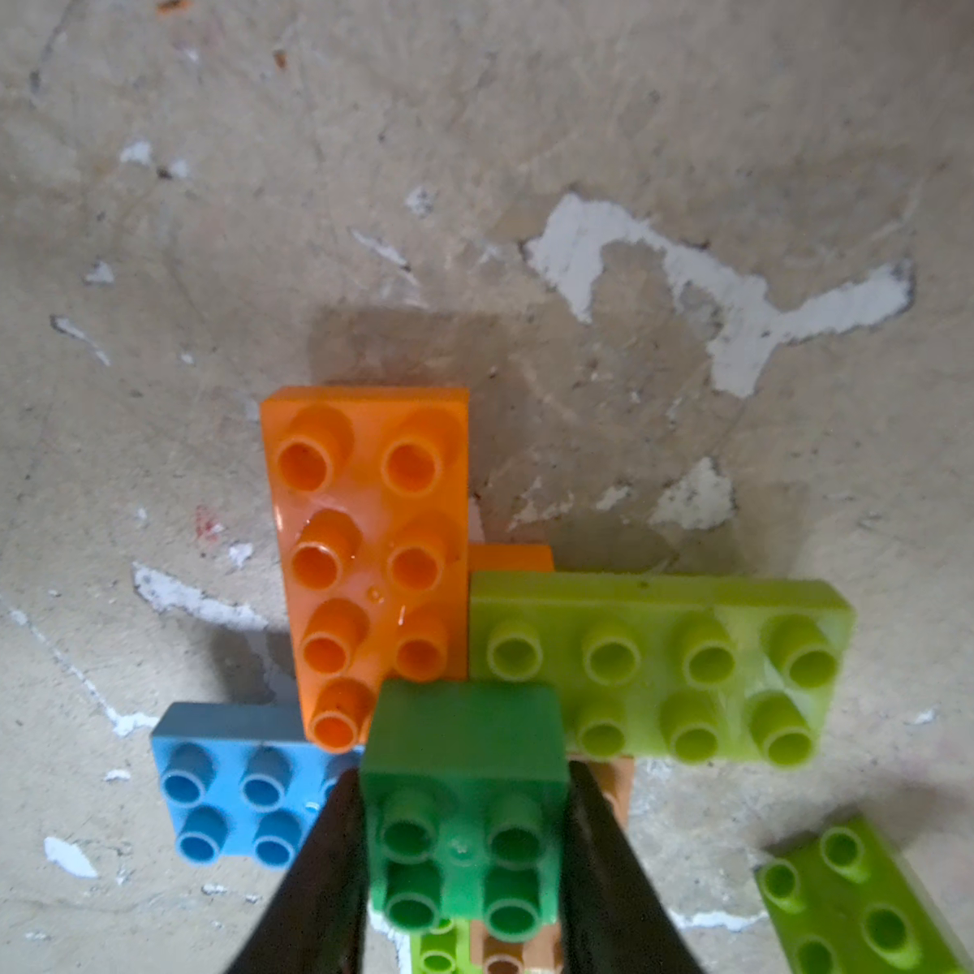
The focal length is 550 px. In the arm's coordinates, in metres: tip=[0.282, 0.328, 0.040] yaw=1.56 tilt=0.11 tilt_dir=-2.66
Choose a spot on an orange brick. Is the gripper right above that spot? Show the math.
Orange brick: at (368, 539)
Where the gripper would land: (458, 796)
Error right in the image ≈ -0.015 m
Error up in the image ≈ 0.043 m
Image right, in the arm's axes = (cos(yaw), sin(yaw)) = (cos(1.56), sin(1.56)) = (0.011, 1.000)
Image up, in the arm's axes = (-sin(yaw), cos(yaw)) = (-1.000, 0.011)
Move = error right * image right + error up * image up = -0.015 * (0.011, 1.000) + 0.043 * (-1.000, 0.011) = (-0.043, -0.015) m
New position = tip + move = (0.282, 0.328) + (-0.043, -0.015) = (0.239, 0.313) m
Distance to move = sqrt((-0.043)^2 + (-0.015)^2) = 0.046 m
Lined up (within 0.02 m)? 0.046 >= 0.02, so no
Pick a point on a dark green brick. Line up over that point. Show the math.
Dark green brick: at (464, 734)
Where the gripper would land: (458, 796)
Error right in the image ≈ 0.001 m
Error up in the image ≈ 0.018 m
Image right, in the arm's axes = (cos(yaw), sin(yaw)) = (cos(1.56), sin(1.56)) = (0.011, 1.000)
Image up, in the arm's axes = (-sin(yaw), cos(yaw)) = (-1.000, 0.011)
Move = error right * image right + error up * image up = 0.001 * (0.011, 1.000) + 0.018 * (-1.000, 0.011) = (-0.018, 0.001) m
New position = tip + move = (0.282, 0.328) + (-0.018, 0.001) = (0.264, 0.329) m
Distance to move = sqrt((-0.018)^2 + 0.001^2) = 0.018 m
Already lined up (within 0.02 m)? 0.018 < 0.02, so yes
